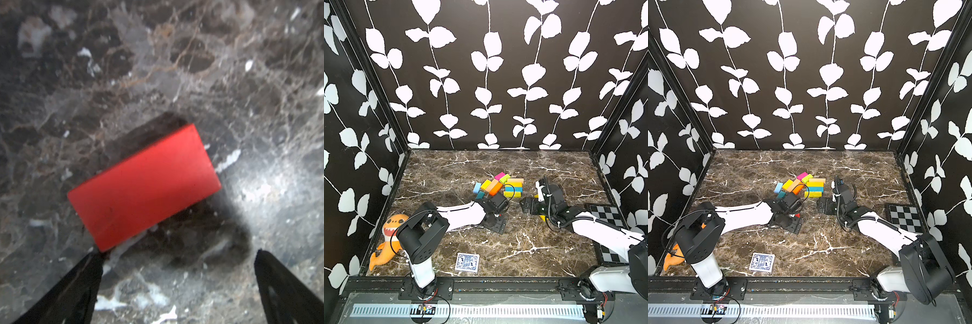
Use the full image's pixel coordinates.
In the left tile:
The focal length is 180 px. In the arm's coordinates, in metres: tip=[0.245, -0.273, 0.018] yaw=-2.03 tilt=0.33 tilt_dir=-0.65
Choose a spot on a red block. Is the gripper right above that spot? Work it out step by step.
Red block: at (144, 186)
Going straight down, the gripper lands at: (175, 253)
Error right in the picture ≈ -0.013 m
Error up in the picture ≈ 0.040 m
Picture right, in the arm's axes = (cos(yaw), sin(yaw)) = (cos(-2.03), sin(-2.03)) = (-0.443, -0.896)
Picture up, in the arm's axes = (-sin(yaw), cos(yaw)) = (0.896, -0.443)
Move = error right × picture right + error up × picture up = -0.013 × (-0.443, -0.896) + 0.040 × (0.896, -0.443) = (0.042, -0.006) m
New position = tip + move = (0.245, -0.273) + (0.042, -0.006) = (0.287, -0.279) m
Length of the move = √(0.042² + (-0.006)²) = 0.042 m
Lined up (within 0.02 m)? 0.042 ≥ 0.02, so no
